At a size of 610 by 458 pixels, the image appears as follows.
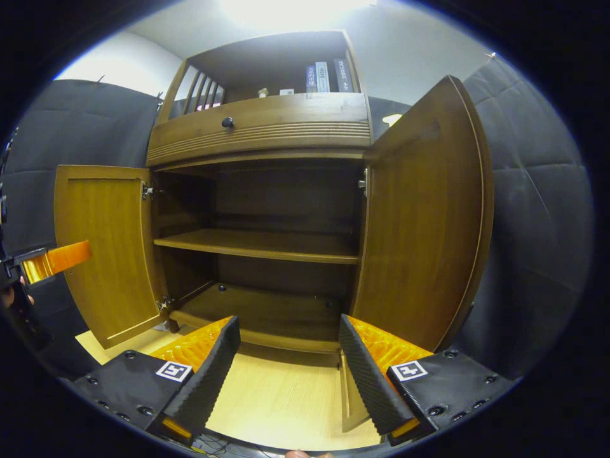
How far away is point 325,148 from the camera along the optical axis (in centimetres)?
36.3

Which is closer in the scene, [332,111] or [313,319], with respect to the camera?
[332,111]

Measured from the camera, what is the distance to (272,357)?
0.517 m

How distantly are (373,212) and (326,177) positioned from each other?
47.0 cm

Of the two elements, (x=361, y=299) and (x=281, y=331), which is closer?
(x=361, y=299)

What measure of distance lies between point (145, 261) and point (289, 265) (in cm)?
56.0

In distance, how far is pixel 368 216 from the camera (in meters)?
0.344

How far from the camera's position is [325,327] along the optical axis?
22.19 inches

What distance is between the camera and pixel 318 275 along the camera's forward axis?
0.841 m

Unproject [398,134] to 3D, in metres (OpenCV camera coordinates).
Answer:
(0.107, -0.120, 0.189)

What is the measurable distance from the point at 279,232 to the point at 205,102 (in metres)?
0.713

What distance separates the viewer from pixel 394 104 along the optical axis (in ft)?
3.286

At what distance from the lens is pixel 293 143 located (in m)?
0.362

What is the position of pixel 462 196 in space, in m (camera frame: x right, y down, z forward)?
(0.103, -0.024, 0.102)

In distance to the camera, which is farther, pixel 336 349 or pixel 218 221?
pixel 218 221

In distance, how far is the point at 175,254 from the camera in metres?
0.596

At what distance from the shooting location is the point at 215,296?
0.716m

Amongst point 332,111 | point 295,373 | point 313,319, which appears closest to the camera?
point 332,111

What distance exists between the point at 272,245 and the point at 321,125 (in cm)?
33.5

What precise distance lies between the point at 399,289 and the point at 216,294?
738 mm

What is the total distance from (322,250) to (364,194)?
17.4 centimetres

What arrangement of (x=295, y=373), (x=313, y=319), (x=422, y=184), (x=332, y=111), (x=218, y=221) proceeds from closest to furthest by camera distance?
(x=422, y=184) < (x=332, y=111) < (x=295, y=373) < (x=313, y=319) < (x=218, y=221)

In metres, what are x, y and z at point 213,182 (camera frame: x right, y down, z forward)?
(-0.388, -0.231, 0.792)
